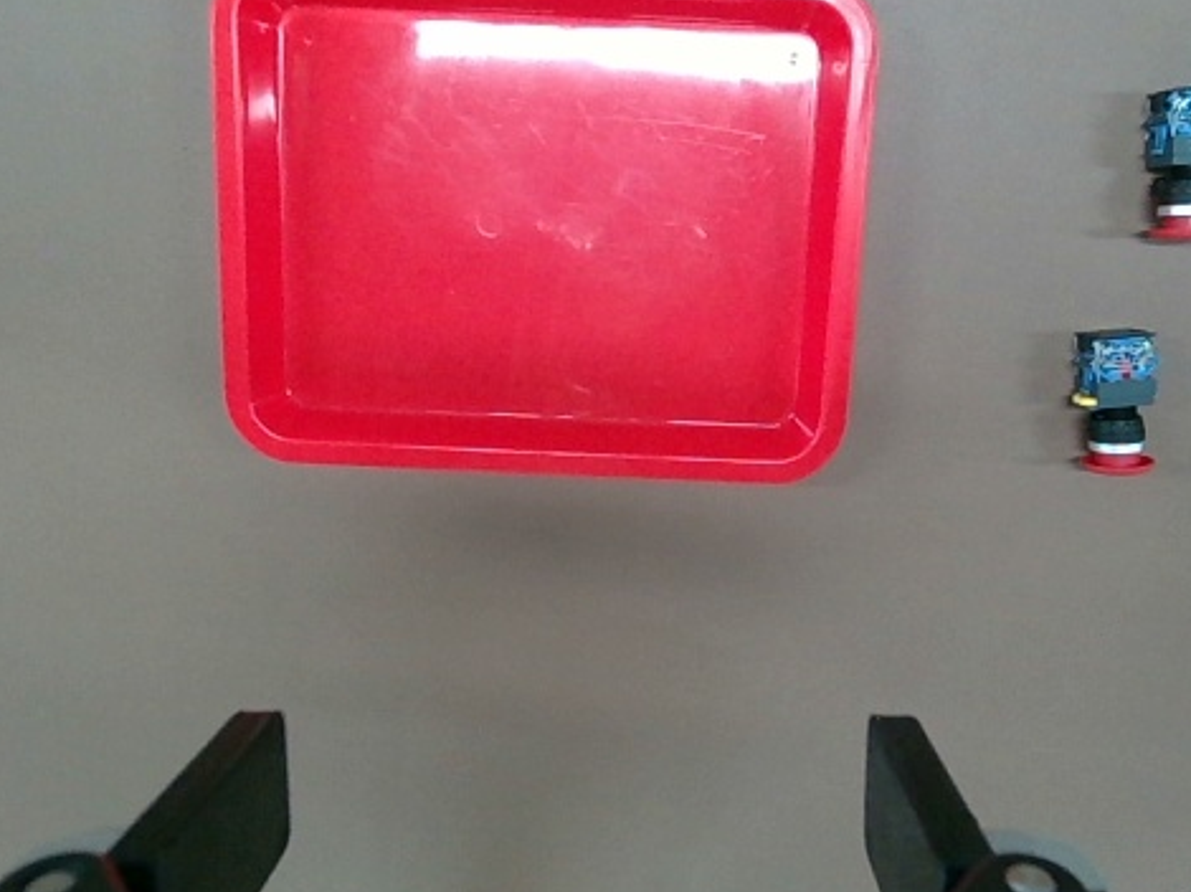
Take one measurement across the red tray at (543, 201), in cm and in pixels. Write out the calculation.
Physical span ≈ 33.1 cm
Edge pixels: (218, 201), (864, 228)
Span in the image = sqrt((864 - 218)^2 + (228 - 201)^2) = 647 px
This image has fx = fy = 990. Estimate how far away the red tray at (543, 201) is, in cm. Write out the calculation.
Depth = focal length * physical span / span in the image = 990 * 33.1 / 647 = 50.6 cm
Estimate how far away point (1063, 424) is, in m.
0.557
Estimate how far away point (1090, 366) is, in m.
0.528
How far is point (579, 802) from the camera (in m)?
0.599
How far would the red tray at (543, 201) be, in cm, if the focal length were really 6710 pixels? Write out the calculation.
Depth = focal length * physical span / span in the image = 6710 * 33.1 / 647 = 343.3 cm
